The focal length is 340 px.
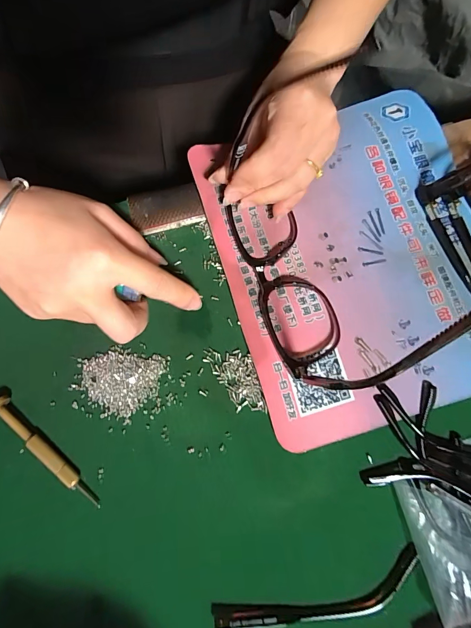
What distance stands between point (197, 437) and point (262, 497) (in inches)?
2.22

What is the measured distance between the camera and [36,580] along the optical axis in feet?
0.736

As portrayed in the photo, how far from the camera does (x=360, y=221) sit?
26.2 cm

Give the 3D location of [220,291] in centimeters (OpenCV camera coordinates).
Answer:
(-1.2, -1.8, 25.2)

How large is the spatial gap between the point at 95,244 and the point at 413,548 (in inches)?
10.45

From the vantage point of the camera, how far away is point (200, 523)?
9.30 inches

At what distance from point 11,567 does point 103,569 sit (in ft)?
0.186

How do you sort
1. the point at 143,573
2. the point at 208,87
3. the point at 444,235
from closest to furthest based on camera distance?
the point at 143,573, the point at 444,235, the point at 208,87

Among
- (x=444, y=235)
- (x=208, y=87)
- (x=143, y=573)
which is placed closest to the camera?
(x=143, y=573)

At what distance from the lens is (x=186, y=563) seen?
23.1cm

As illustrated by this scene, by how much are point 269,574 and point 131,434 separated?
4.78 inches

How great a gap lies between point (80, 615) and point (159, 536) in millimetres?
59

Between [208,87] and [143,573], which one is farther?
[208,87]

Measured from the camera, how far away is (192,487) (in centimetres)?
23.8

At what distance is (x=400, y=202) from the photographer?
0.266m

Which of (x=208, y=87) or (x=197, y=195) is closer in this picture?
(x=197, y=195)

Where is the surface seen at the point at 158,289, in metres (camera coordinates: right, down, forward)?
(-0.047, -0.016, 0.207)

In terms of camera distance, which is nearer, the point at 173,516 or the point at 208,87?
the point at 173,516

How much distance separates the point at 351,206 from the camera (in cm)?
26.4

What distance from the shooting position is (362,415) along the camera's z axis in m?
0.248

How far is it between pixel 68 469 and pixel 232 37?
37.6cm

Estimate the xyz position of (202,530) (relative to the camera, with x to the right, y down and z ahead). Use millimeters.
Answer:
(-22, 136, 236)

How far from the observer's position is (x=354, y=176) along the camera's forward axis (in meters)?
0.266
